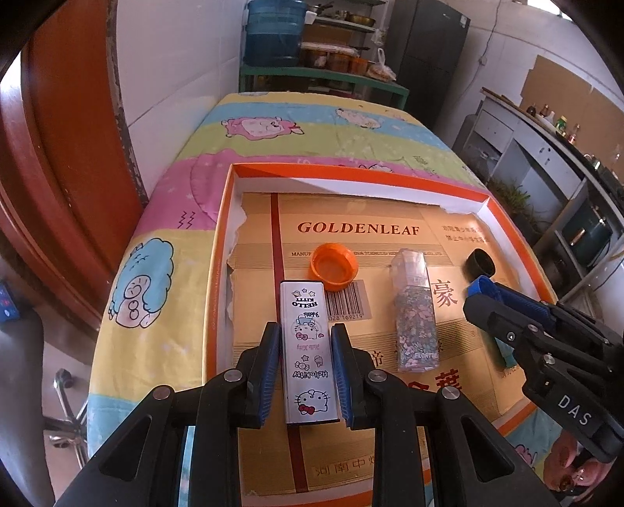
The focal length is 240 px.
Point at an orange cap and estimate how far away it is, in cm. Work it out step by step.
Position in the image: (334, 266)
Edges: (314, 250), (351, 281)
Apparent size = sqrt((351 - 314)^2 + (281 - 250)^2) = 48 px
Actual size: about 3.0 cm
Depth = focal length * actual size / apparent size = 240 * 3.0 / 48 = 15.0 cm
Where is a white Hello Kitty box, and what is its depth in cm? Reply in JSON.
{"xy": [311, 400], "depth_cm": 10.0}
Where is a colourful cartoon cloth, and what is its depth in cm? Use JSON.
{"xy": [152, 335], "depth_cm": 12.1}
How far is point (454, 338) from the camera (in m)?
0.145
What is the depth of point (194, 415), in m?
0.064
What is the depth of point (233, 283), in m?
0.146
